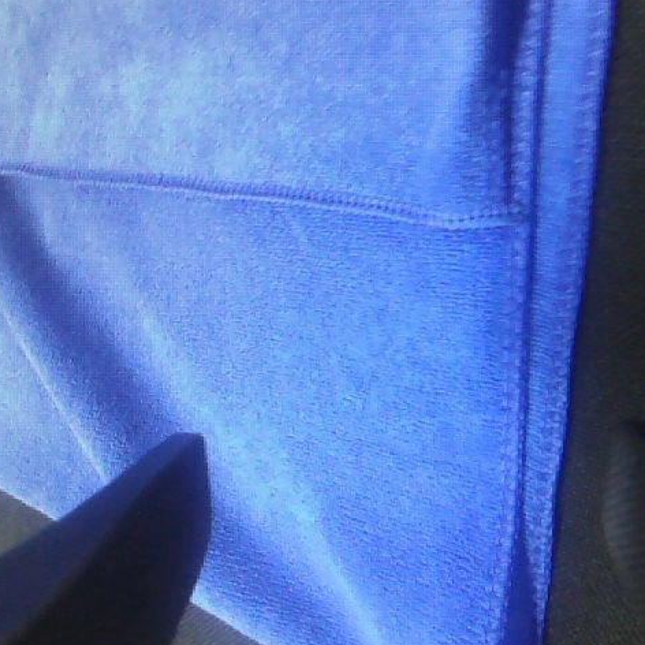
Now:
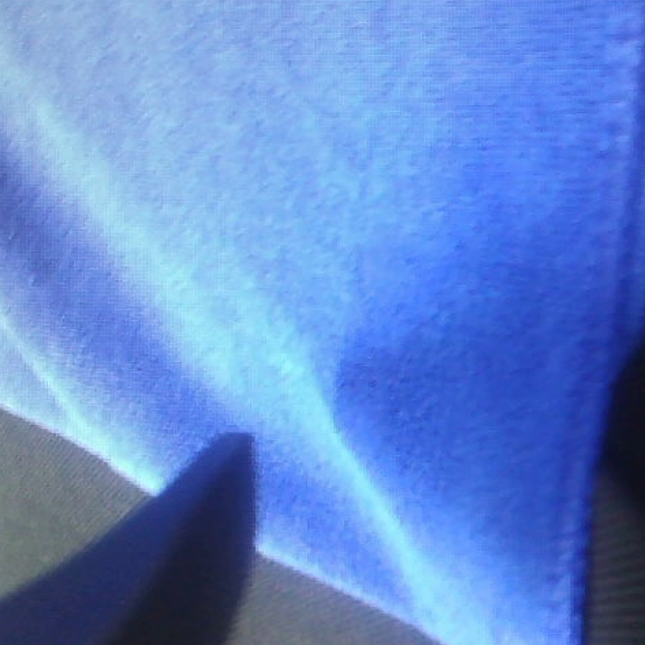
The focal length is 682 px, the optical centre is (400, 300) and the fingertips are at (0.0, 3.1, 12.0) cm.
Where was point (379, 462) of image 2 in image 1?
[366, 586]
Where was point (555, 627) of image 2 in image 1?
out of view
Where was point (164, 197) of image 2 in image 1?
[232, 390]
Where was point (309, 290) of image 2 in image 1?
[326, 464]
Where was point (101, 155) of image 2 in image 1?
[188, 357]
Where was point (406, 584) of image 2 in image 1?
out of view
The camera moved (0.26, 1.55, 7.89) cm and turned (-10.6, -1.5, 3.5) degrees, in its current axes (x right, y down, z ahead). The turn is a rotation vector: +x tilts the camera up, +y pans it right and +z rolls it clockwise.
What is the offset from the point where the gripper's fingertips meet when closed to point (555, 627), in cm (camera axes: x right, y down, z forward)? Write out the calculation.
Match in image 1: out of view, so can't triangulate
Depth by eye ≈ 11.8 cm
Right of the camera = (x − centre x) × depth ÷ focal length = (555 − 400) × 11.8 ÷ 682 = 2.7 cm
Down from the camera = (y − centre y) × depth ÷ focal length = (627 − 300) × 11.8 ÷ 682 = 5.7 cm
Offset = (right, down, depth) − fingertips = (2.7, 5.7, 11.8) − (0.0, 3.1, 12.0) = (2.7, 2.6, -0.2) cm
Between the fingers? no
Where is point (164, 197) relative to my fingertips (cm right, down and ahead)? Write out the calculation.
Match in image 1: (232, 390)
Lens distortion: small
With the camera's turn undone = (232, 390) rotated by (10.6, 1.5, -3.5) degrees = (254, 273)
Disparity in x = 254 − 164 = 90 px
Pixels from centre = 254 − 400 = -146 px
Depth = (focal length × move right − pixels from centre × move ahead) ÷ disparity = (682 × 0.26 − (-146) × 7.89) ÷ 90 = (177.32 − (-1151.94)) ÷ 90 = 1329.26 ÷ 90 = 14.8 cm
Right of the camera = (x − centre x) × depth ÷ focal length = (164 − 400) × 14.8 ÷ 682 = -5.1 cm
Down from the camera = (y − centre y) × depth ÷ focal length = (197 − 300) × 14.8 ÷ 682 = -2.2 cm
Offset = (right, down, depth) − fingertips = (-5.1, -2.2, 14.8) − (0.0, 3.1, 12.0) = (-5.1, -5.3, 2.8) cm
Between the fingers? no
